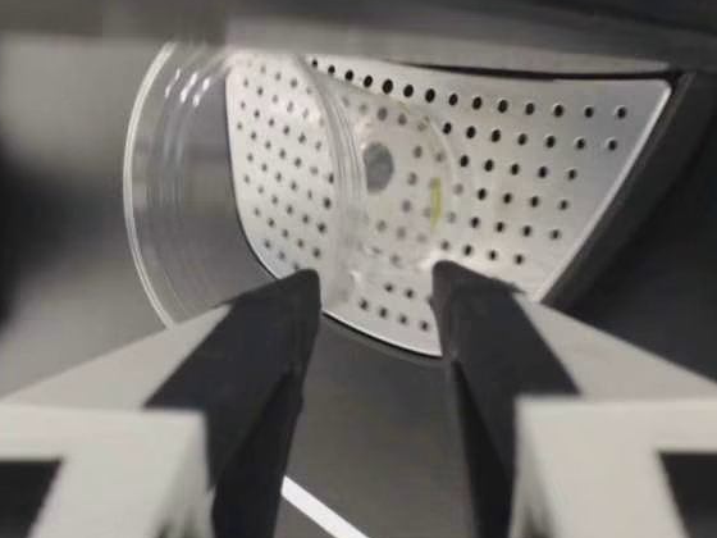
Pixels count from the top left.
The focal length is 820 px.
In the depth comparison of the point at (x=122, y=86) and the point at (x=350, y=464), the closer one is the point at (x=350, y=464).
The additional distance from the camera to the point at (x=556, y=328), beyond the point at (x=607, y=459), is 27 millimetres.
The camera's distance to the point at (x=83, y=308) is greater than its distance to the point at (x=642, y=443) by 415 millimetres.
